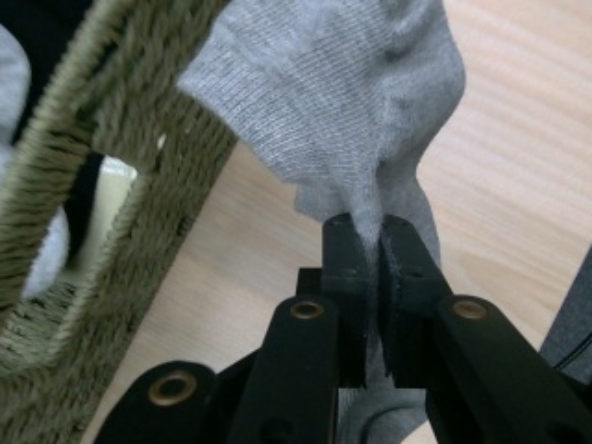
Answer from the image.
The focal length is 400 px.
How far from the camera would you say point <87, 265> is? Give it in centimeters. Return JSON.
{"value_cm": 20.5}
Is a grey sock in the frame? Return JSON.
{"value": true}
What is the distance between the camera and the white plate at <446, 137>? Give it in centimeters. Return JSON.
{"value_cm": null}
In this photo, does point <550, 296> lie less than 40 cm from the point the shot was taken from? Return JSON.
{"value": true}
